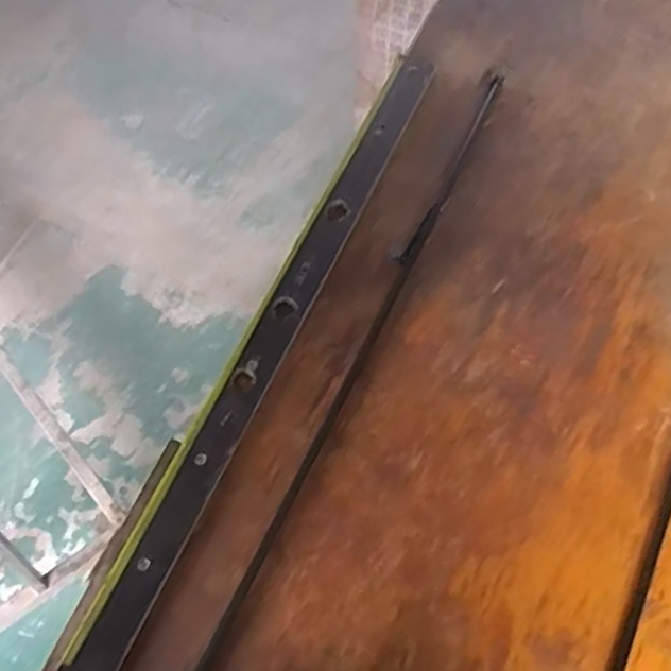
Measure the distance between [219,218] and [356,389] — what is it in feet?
3.792

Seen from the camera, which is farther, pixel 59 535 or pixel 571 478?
pixel 59 535

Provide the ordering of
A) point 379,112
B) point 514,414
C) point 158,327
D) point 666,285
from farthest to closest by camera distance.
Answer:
point 158,327, point 379,112, point 666,285, point 514,414

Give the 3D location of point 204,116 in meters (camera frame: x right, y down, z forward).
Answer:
(-0.353, -0.574, 2.040)

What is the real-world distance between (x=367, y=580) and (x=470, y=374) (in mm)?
251

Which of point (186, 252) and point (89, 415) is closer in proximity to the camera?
point (89, 415)

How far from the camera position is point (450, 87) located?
1.021 metres

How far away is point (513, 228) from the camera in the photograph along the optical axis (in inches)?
35.98

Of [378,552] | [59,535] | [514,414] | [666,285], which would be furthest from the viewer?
[59,535]

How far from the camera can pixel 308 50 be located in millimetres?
2142

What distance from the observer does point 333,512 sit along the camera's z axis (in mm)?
724

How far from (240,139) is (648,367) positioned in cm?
142.6

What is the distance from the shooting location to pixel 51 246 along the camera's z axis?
1784 millimetres

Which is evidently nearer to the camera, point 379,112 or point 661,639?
point 661,639

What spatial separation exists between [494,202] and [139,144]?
1.300 m

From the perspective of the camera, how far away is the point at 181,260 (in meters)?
1.783

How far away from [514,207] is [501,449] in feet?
1.018

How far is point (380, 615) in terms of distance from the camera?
67.6cm

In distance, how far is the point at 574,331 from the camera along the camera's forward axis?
0.852 metres

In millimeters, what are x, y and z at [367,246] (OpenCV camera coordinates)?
(35, -99, 890)

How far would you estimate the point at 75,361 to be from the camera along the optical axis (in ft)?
5.384

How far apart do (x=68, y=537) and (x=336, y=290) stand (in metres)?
0.906

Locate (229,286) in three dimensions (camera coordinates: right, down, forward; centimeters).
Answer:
(-25.0, -11.2, 176.0)
